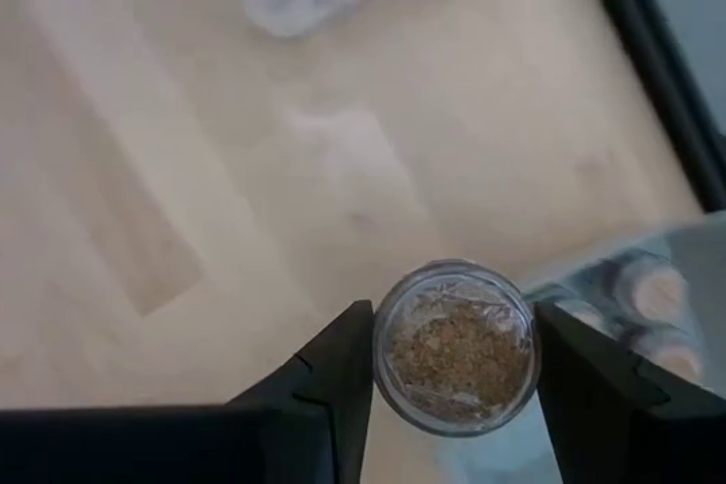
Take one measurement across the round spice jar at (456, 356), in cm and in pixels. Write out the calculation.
Physical size ≈ 3.7 cm
Edges: (456, 260), (456, 436)
Apparent size = 436 - 260 = 176 px
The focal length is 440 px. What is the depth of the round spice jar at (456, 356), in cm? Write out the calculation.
Depth = focal length · physical size / apparent size = 440 · 3.7 / 176 = 9.2 cm
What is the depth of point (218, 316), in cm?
27.3
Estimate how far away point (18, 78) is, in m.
0.252
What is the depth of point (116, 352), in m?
0.271
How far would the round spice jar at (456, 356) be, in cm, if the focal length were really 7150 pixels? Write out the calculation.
Depth = focal length · physical size / apparent size = 7150 · 3.7 / 176 = 150.3 cm
